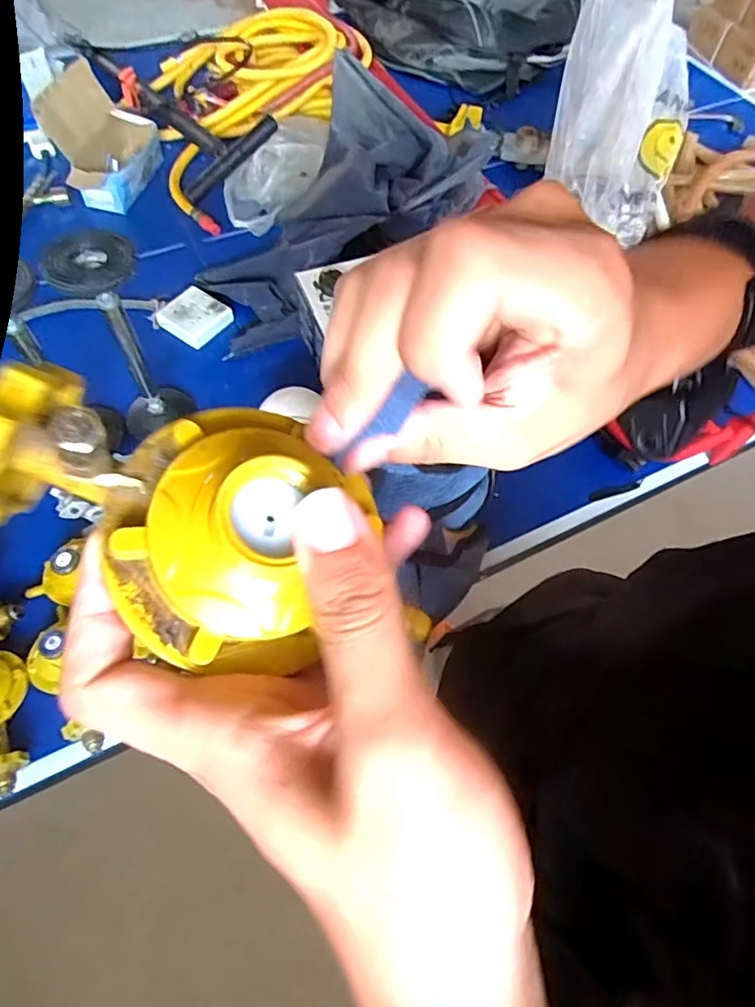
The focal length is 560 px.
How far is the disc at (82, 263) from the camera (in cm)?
59.5
